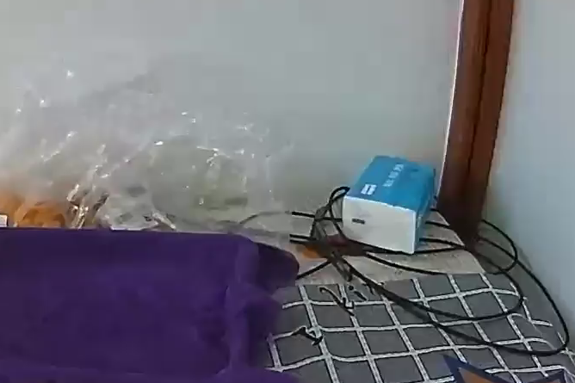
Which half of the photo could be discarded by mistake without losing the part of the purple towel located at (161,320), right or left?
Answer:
right
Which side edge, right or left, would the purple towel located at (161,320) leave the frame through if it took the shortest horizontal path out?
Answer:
left
